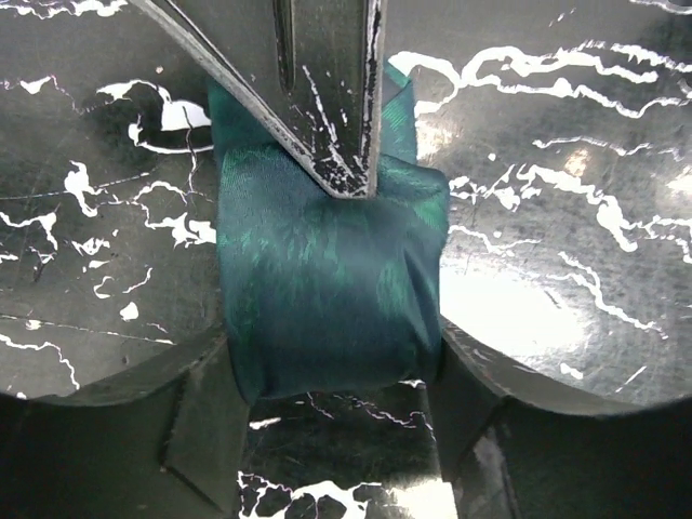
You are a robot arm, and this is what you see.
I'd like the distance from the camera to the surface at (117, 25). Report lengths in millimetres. 175 millimetres
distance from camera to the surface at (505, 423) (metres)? 0.07 metres
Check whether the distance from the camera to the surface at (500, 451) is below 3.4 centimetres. no
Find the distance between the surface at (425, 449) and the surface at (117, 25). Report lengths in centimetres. 21 centimetres
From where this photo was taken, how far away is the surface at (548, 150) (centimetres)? 17 centimetres
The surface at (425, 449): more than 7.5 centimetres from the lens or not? yes
